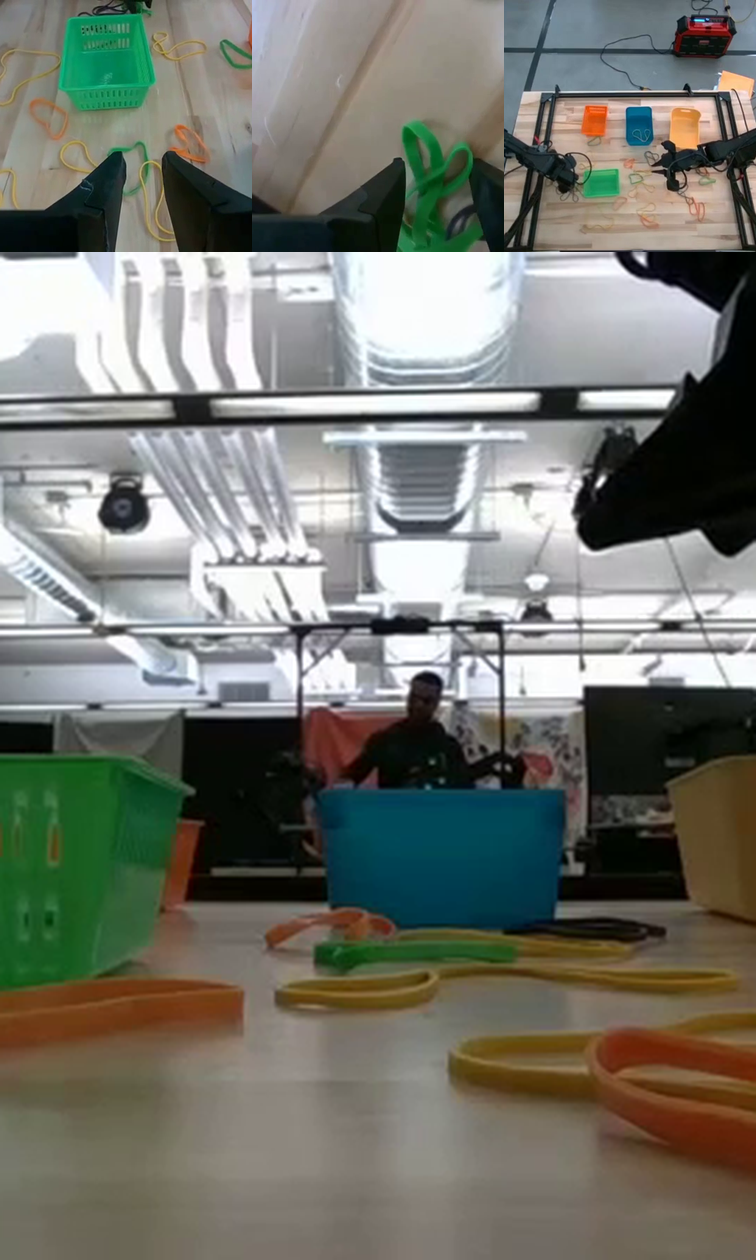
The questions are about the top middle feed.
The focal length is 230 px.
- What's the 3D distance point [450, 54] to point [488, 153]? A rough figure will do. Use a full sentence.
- The distance separating point [450, 54] and point [488, 153] is roughly 5 centimeters.
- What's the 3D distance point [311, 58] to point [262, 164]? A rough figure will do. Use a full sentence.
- The distance separating point [311, 58] and point [262, 164] is roughly 7 centimeters.
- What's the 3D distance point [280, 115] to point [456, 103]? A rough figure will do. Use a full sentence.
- The distance separating point [280, 115] and point [456, 103] is roughly 9 centimeters.
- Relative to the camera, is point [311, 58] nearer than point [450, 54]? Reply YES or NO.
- NO
